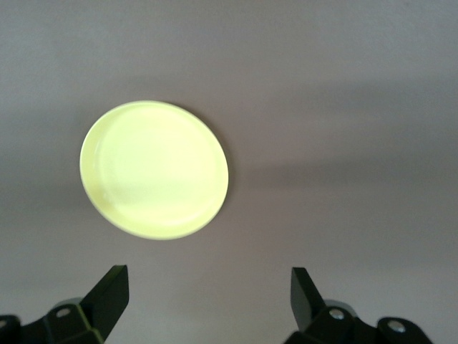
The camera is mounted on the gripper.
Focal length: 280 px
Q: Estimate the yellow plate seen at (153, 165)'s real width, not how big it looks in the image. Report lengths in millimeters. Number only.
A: 185
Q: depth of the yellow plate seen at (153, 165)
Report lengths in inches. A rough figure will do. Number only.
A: 14
